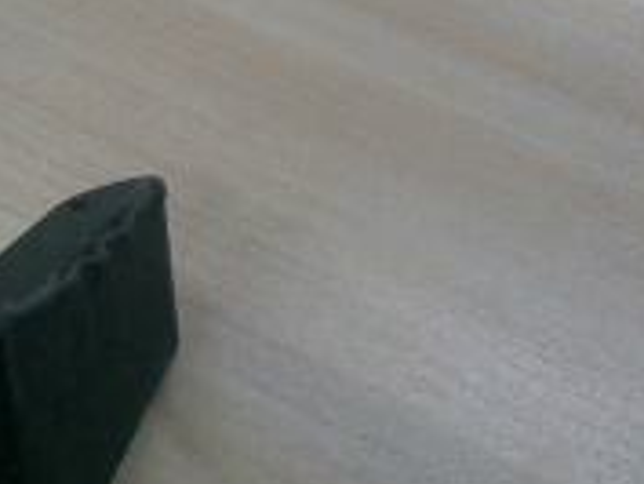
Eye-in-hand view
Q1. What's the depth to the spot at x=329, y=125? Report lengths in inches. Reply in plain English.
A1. 4.7 inches, roughly.

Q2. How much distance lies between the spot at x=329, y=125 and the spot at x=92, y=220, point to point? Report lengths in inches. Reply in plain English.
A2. About 1.9 inches, straight-line.

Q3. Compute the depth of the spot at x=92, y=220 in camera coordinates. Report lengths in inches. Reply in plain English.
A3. 3.1 inches, roughly.

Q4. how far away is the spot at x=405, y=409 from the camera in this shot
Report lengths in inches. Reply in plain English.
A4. Close to 4.0 inches.

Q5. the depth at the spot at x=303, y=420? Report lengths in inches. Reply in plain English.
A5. Maybe 4.1 inches.

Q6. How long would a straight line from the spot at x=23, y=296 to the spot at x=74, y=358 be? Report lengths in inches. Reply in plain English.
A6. About 0.3 inches.

